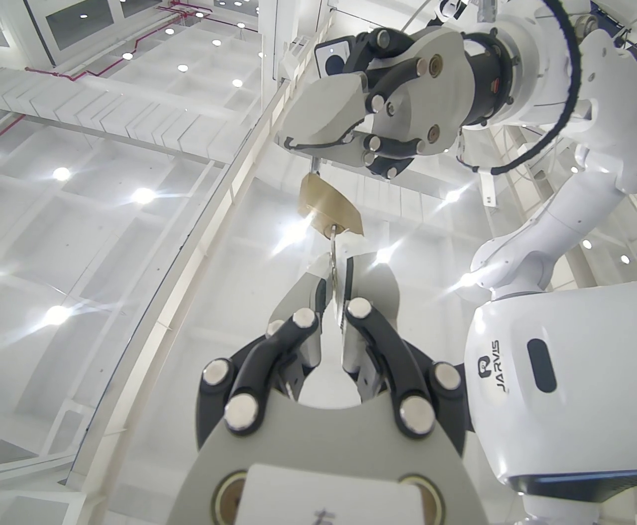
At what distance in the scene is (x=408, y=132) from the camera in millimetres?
154

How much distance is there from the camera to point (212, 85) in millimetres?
3618

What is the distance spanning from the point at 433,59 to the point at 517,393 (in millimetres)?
393

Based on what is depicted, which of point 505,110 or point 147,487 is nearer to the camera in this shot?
point 505,110

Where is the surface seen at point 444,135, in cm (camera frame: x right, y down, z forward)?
(8.7, -7.9, 16.8)

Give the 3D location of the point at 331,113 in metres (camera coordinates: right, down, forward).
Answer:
(0.005, -0.069, 0.124)

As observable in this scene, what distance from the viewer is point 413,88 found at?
141mm

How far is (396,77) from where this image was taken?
5.14 inches

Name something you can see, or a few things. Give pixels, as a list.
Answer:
- silver key [335, 263]
- padlock [327, 206]

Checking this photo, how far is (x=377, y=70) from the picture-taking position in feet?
0.45

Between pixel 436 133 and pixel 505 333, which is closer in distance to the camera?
pixel 436 133

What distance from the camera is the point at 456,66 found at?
0.482 ft

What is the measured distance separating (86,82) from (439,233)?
5322mm

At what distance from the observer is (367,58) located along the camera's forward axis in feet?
0.46

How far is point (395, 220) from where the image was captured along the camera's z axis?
3439 millimetres

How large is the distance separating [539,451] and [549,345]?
12.9cm

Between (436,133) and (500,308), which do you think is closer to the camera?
(436,133)

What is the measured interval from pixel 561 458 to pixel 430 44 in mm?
440
